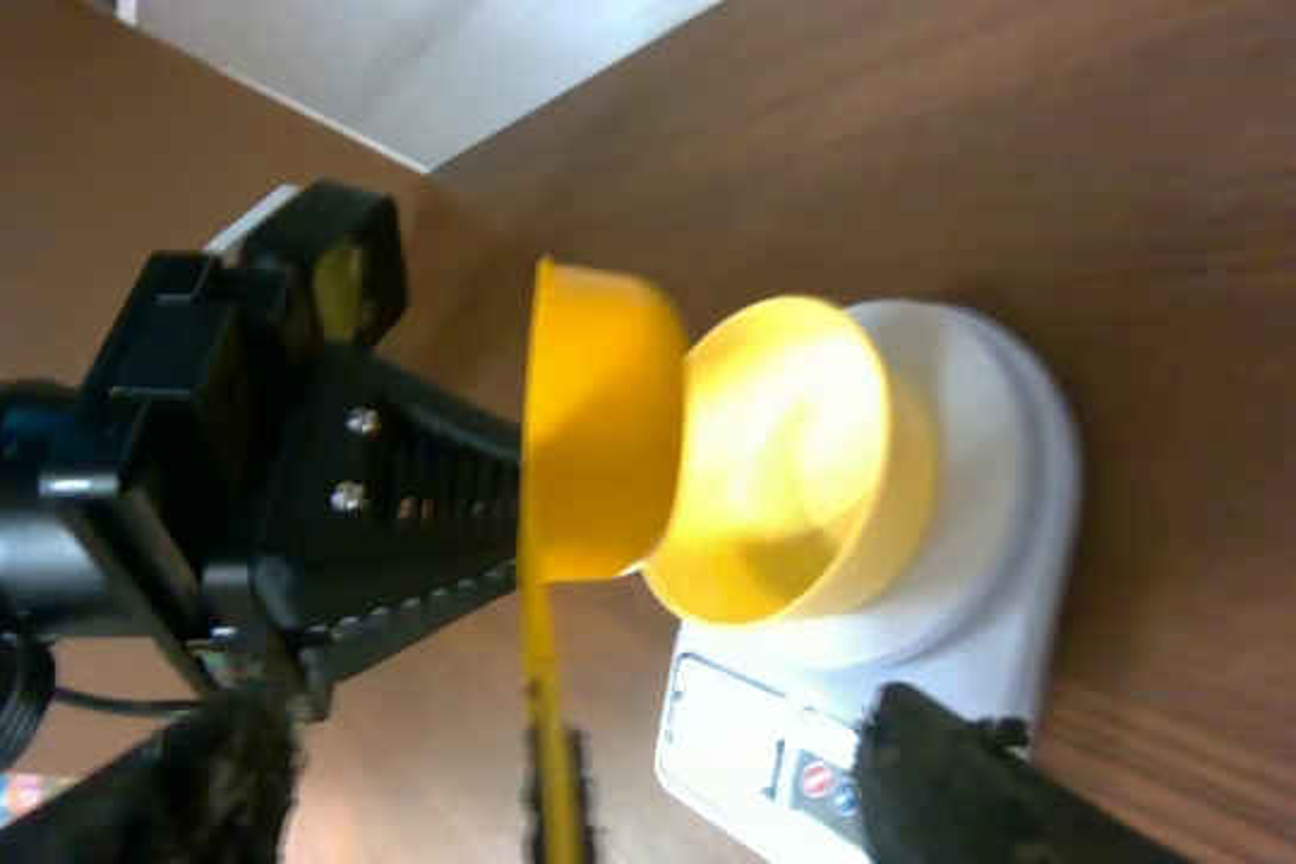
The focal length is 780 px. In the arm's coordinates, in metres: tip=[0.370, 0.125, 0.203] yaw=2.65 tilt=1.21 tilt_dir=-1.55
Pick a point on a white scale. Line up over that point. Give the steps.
White scale: pixel (776, 682)
Spot straight below the gripper: (1214, 808)
Error right in the picture ≈ -0.125 m
Error up in the picture ≈ 0.051 m
Picture right, in the arm's axes = (cos(yaw), sin(yaw)) = (cos(2.65), sin(2.65)) = (-0.882, 0.472)
Picture up, in the arm's axes = (-sin(yaw), cos(yaw)) = (-0.472, -0.882)
Move = error right · picture right + error up · picture up = -0.125 · (-0.882, 0.472) + 0.051 · (-0.472, -0.882) = (0.086, -0.104) m
New position = tip + move = (0.370, 0.125) + (0.086, -0.104) = (0.456, 0.021) m
Length of the move = √(0.086² + (-0.104)²) = 0.135 m
Lined up before the move (within 0.02 m)? 0.135 ≥ 0.02, so no
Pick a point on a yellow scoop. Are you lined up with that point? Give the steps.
Yellow scoop: pixel (606, 332)
Spot straight below the gripper: (1214, 808)
Error right in the picture ≈ -0.012 m
Error up in the picture ≈ 0.072 m
Picture right, in the arm's axes = (cos(yaw), sin(yaw)) = (cos(2.65), sin(2.65)) = (-0.882, 0.472)
Picture up, in the arm's axes = (-sin(yaw), cos(yaw)) = (-0.472, -0.882)
Move = error right · picture right + error up · picture up = -0.012 · (-0.882, 0.472) + 0.072 · (-0.472, -0.882) = (-0.023, -0.069) m
New position = tip + move = (0.370, 0.125) + (-0.023, -0.069) = (0.347, 0.056) m
Length of the move = √((-0.023)² + (-0.069)²) = 0.073 m
Lined up (within 0.02 m)? 0.073 ≥ 0.02, so no
